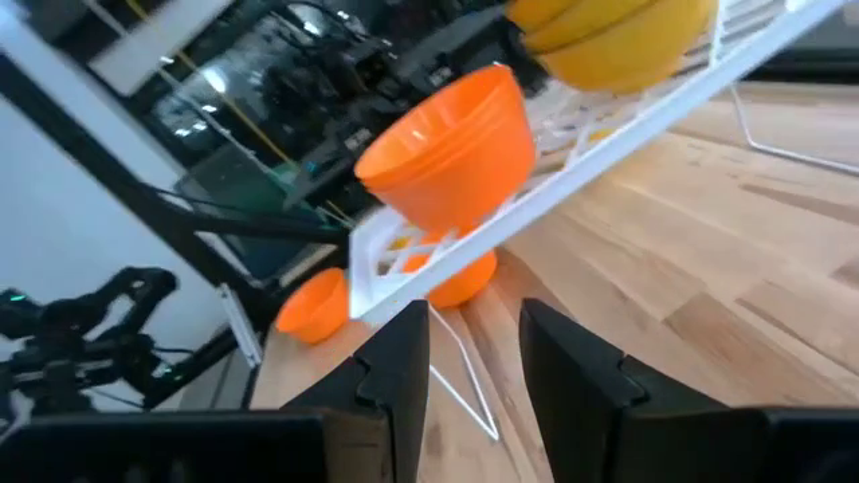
jaw alignment to the white rack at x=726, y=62: Right by 149mm / up by 66mm.
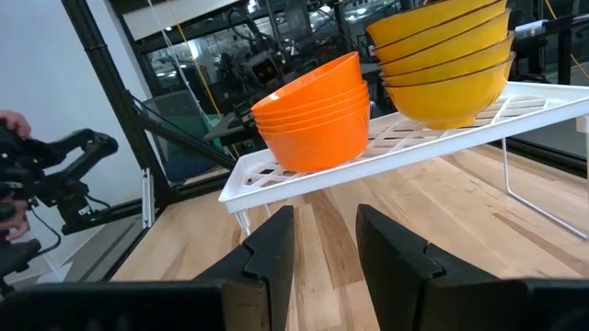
jaw alignment to the white rack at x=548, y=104: Right by 232mm / up by 12mm.
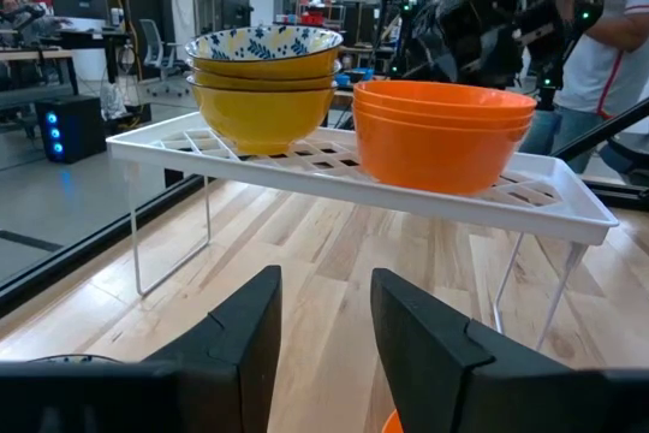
jaw alignment to the patterned bowl at x=293, y=58: Left by 14mm / up by 69mm.
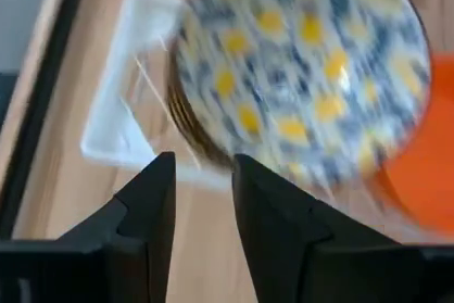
jaw alignment to the patterned bowl at x=302, y=52: Right by 60mm / up by 18mm.
